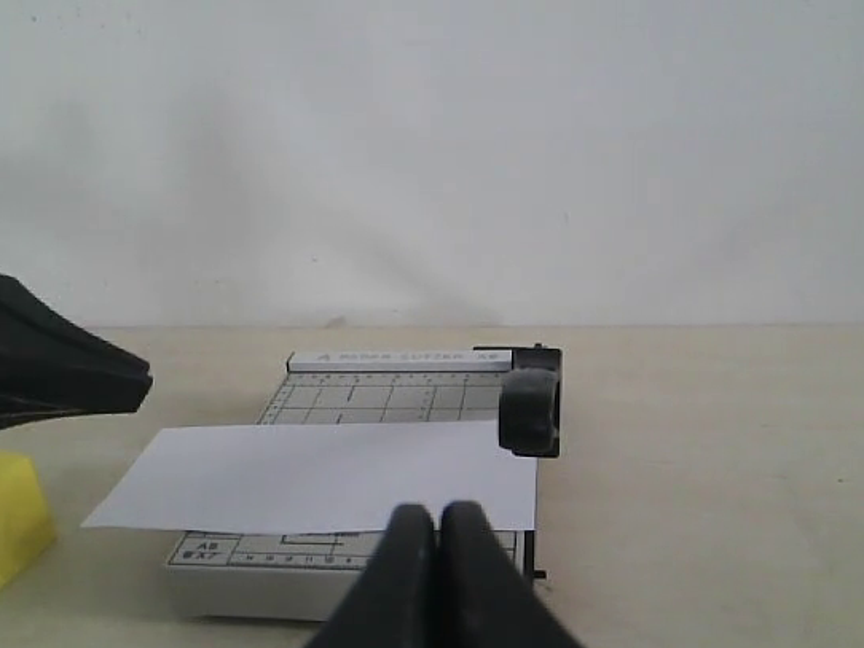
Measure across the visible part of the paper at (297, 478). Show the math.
Real size ≈ 24.0 cm
Endpoints: (121, 482), (535, 474)
Size in the image = √((535 − 121)² + (482 − 474)²) = 414 px
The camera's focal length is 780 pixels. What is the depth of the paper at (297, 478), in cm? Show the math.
Depth = focal length × real size ÷ size in the image = 780 × 24.0 ÷ 414 = 45.2 cm
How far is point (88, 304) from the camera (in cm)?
77.2
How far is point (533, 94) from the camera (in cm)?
61.7
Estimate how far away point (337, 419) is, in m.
0.507
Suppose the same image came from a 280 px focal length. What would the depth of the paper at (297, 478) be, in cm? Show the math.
Depth = focal length × real size ÷ size in the image = 280 × 24.0 ÷ 414 = 16.2 cm
